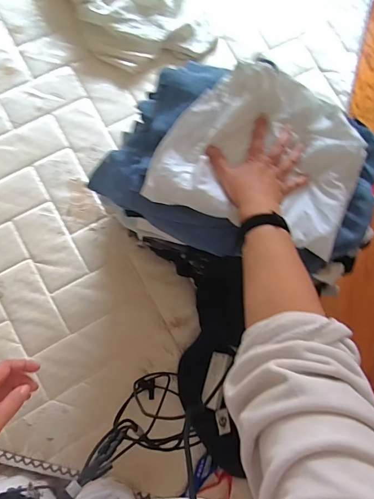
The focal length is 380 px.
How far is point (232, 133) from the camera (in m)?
0.537
